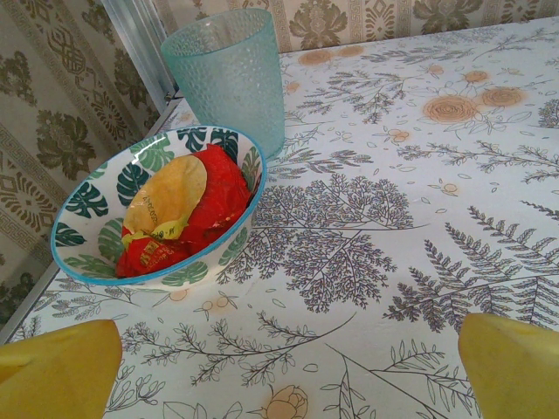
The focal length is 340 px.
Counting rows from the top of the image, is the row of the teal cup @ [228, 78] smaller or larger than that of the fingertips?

smaller

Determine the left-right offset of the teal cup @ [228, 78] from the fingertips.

left 3.6 centimeters

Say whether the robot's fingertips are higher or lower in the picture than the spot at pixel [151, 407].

higher

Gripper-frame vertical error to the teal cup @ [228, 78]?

up 5.3 centimeters

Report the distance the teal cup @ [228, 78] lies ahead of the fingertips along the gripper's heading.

15.8 centimeters

